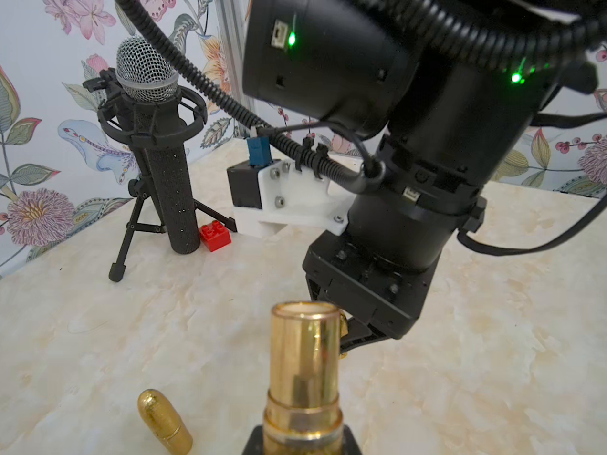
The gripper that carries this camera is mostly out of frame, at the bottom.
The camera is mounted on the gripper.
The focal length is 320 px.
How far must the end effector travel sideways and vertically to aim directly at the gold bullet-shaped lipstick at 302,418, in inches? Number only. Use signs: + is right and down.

[0.0, -1.0]

